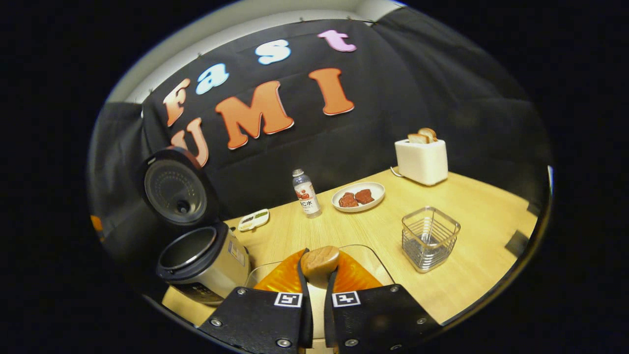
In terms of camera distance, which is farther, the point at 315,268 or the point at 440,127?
the point at 440,127

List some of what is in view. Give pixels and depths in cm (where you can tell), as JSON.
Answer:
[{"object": "wire chopstick holder", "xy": [430, 238]}, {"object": "wooden spoon", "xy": [320, 261], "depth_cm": 9.6}]

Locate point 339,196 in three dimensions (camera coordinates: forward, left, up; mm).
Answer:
(656, -99, -76)

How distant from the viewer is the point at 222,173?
777 millimetres

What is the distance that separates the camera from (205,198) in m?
0.328

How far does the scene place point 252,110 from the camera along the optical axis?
2.219ft

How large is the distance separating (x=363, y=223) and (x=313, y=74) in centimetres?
81.6

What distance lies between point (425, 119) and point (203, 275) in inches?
47.67

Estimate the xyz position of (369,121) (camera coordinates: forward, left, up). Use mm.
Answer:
(754, -285, 355)

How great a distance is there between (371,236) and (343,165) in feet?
1.684

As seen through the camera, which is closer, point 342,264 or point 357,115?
point 342,264

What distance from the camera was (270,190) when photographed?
824mm

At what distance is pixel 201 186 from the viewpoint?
12.33 inches

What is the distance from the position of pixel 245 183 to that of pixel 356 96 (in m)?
0.798

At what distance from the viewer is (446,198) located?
0.365 meters

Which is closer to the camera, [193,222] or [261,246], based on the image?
[193,222]

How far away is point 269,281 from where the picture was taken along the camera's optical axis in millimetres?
78

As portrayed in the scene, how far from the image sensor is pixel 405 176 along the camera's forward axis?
595 millimetres
